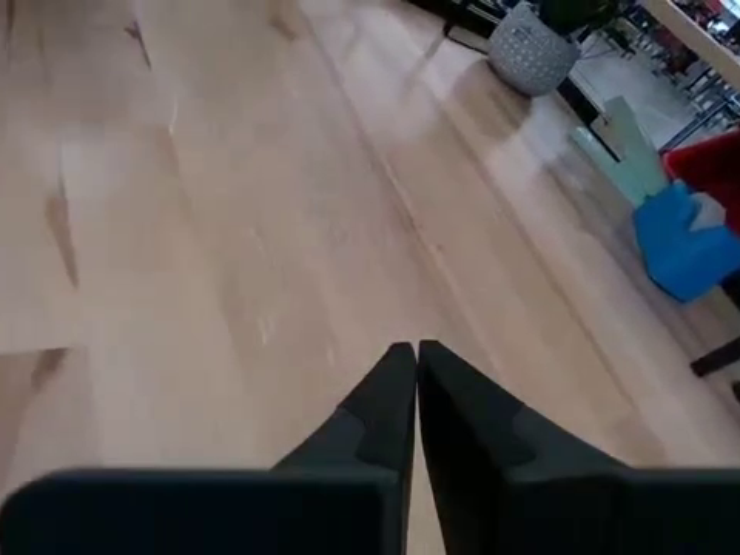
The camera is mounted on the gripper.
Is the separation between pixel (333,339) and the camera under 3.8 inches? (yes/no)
No
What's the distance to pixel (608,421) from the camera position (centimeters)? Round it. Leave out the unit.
26
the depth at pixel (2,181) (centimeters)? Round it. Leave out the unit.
17
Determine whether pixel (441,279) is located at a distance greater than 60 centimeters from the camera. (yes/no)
No
